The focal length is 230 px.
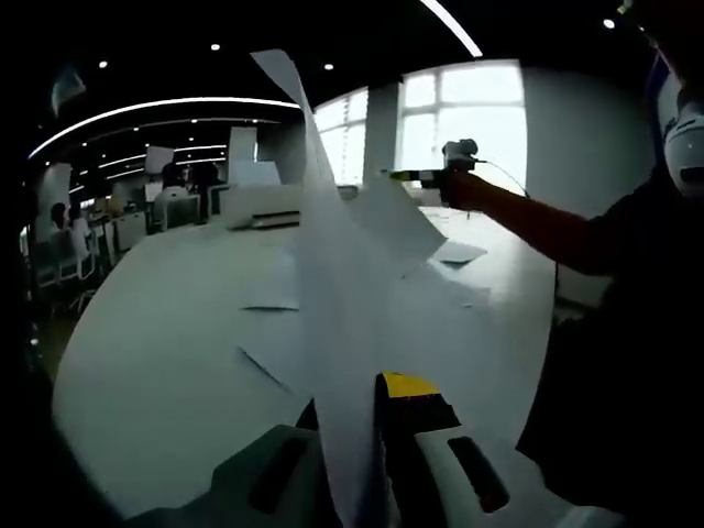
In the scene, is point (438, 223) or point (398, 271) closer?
point (398, 271)

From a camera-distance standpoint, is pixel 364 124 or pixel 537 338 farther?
pixel 364 124

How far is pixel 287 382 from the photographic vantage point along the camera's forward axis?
15.1 cm

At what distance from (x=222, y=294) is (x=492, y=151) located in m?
2.731

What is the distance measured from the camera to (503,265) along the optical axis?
17.94 inches

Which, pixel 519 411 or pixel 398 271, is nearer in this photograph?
pixel 519 411

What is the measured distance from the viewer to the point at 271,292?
0.965 ft

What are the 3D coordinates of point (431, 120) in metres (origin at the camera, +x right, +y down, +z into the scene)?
(0.796, -1.881, 2.528)

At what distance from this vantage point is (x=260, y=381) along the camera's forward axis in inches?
5.81

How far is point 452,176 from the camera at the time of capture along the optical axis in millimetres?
437

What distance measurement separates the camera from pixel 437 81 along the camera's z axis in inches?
90.03

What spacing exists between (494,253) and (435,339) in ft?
1.455

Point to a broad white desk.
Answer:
(154, 364)

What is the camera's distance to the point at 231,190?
2.171ft

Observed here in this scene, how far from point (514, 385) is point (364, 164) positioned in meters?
3.666

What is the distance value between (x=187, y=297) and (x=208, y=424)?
22.2 cm

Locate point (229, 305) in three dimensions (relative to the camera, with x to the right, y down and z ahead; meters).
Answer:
(-0.177, 0.051, 0.249)

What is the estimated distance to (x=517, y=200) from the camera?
36.6 cm
